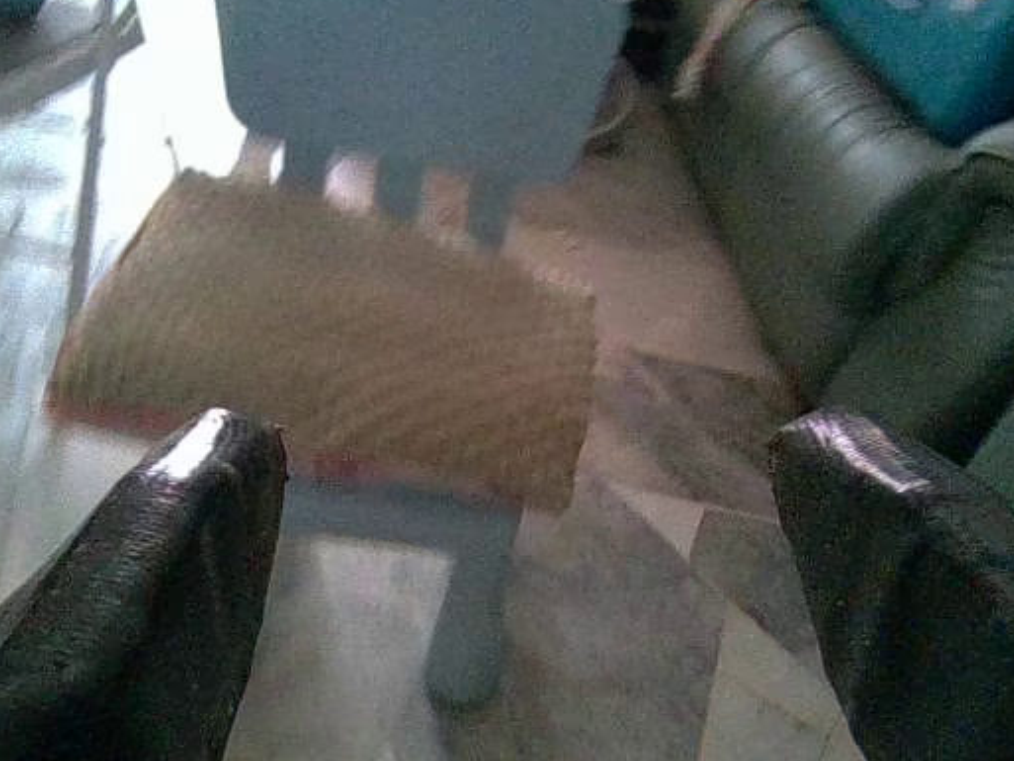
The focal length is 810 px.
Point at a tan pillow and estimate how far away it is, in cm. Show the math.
Location: (333, 342)
Edges: (98, 285), (588, 401)
Span in the image = √((588 − 98)² + (401 − 285)²) = 504 px
Physical span ≈ 41.2 cm
Depth = focal length × physical span / span in the image = 810 × 41.2 / 504 = 66.2 cm
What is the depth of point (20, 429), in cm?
102.6
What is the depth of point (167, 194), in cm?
73.7
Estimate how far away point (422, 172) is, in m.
0.761
